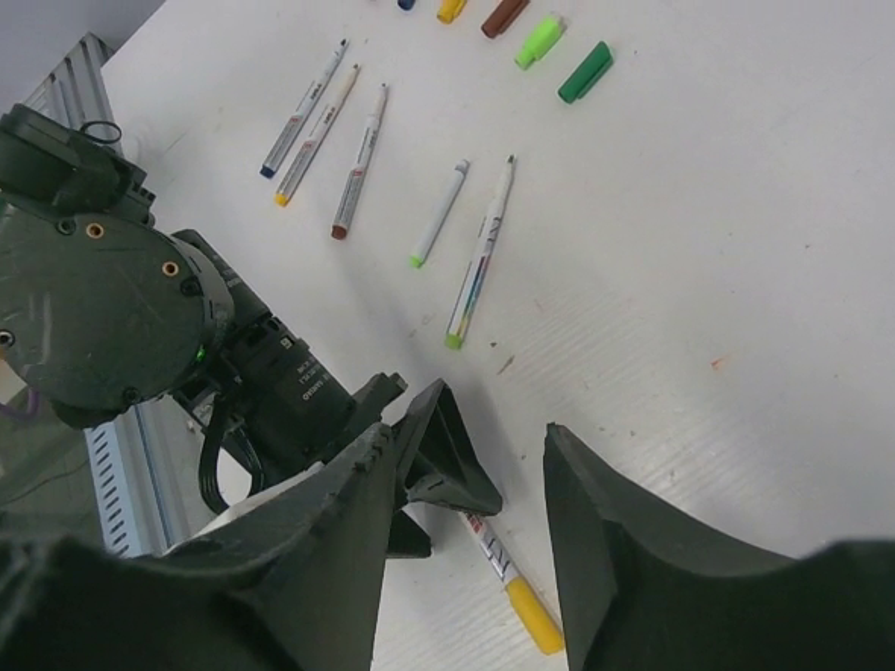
Q1. Relative to the hand, does the dark green cap at 599,59 fall on the left or right?
A1. The answer is right.

Q2. Relative to the hand, does the pen at 357,178 fall on the left or right?
A2. The answer is left.

Q3. Relative to the hand, does the brown cap at 498,29 fall on the left or right?
A3. The answer is right.

Q4. If the end effector travels 200 millimeters straight along where it's pointed, does it stop short of the dark green cap at 599,59?
A4. yes

Q5. If we only count the gripper's forward direction, how far is the pen at 357,178 from the fingertips, in mm?
A5. I'd say 311 millimeters.

Q6. Give the depth of the brown cap at 498,29 relative to the camera. I need it in mm.
A6. About 423 millimeters from the camera.

